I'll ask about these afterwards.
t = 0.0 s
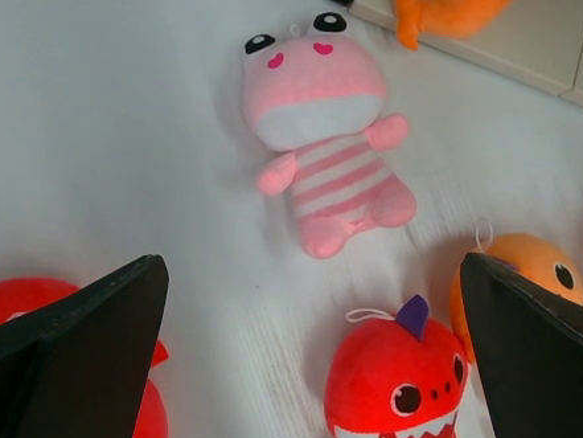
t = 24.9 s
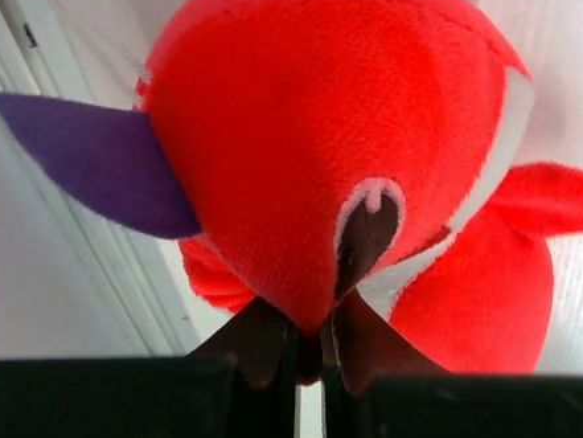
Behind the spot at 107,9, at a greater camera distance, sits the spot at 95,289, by 13.5cm.
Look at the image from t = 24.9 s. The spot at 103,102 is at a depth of 19.1cm.
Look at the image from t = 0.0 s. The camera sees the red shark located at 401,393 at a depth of 37.8cm.
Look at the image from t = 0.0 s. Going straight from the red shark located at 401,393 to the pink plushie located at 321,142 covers 20.0cm.
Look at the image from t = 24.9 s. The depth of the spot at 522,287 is 16.8cm.
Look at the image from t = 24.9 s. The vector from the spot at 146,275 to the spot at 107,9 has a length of 14.4cm.
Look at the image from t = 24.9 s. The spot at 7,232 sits 24.5cm from the camera.
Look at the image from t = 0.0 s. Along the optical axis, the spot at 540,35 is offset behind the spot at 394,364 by 10.2cm.
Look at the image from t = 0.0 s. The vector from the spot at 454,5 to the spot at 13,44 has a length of 38.4cm.
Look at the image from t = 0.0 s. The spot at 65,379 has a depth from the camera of 9.3cm.
